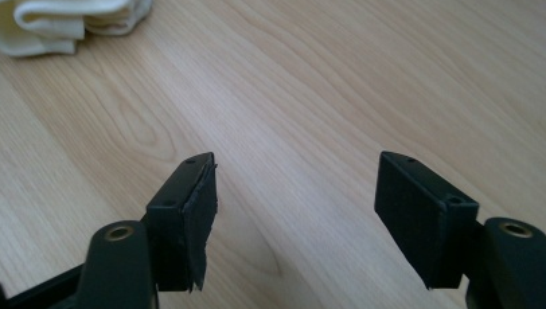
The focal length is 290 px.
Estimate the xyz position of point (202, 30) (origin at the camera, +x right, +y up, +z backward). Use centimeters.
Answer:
(-4.9, 8.6, -20.0)

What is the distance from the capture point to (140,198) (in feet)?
0.45

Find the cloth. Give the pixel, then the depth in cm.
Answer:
[61, 16], 15.2 cm

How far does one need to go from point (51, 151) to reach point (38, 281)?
58 mm

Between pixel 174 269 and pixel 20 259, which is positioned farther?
pixel 20 259

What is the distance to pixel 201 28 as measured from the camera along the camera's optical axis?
200 millimetres

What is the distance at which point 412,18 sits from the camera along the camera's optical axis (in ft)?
0.89

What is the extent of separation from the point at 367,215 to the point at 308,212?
1.34 inches

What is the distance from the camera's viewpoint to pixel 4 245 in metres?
0.12

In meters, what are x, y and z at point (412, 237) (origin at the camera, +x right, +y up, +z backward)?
(0.038, -0.023, -0.080)

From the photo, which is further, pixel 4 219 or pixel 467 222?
pixel 4 219

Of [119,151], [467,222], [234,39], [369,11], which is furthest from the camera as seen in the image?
[369,11]

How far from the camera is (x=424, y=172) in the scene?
8.3 cm

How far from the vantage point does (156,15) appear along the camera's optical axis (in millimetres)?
197

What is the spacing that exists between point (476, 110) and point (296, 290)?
0.20 metres

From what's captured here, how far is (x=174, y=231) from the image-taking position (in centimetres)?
6.7

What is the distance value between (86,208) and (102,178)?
0.01 m

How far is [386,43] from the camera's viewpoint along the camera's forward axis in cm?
24.1
